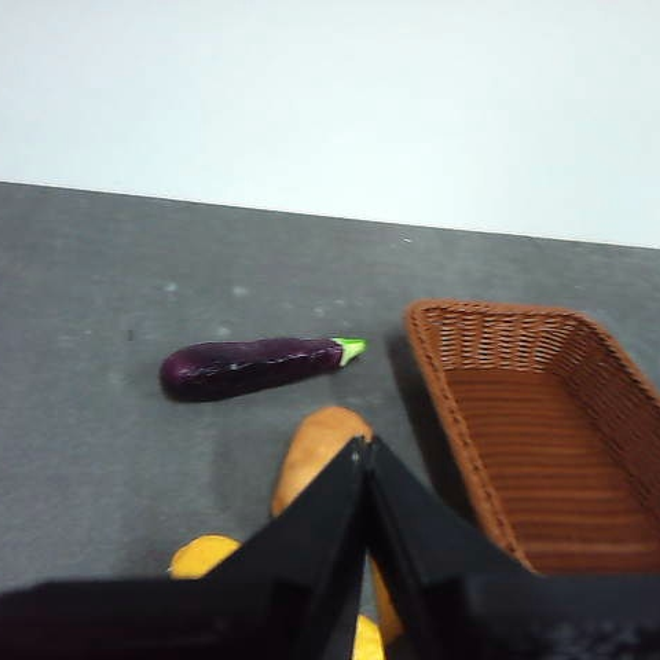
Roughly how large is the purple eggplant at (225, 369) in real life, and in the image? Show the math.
True span ≈ 15.6 cm
Opposite edges: (159, 374), (346, 362)
Span in pixels = √((346 - 159)² + (374 - 362)²) = 187 px
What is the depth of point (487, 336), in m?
0.577
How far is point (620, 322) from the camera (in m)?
0.738
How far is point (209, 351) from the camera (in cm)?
47.1
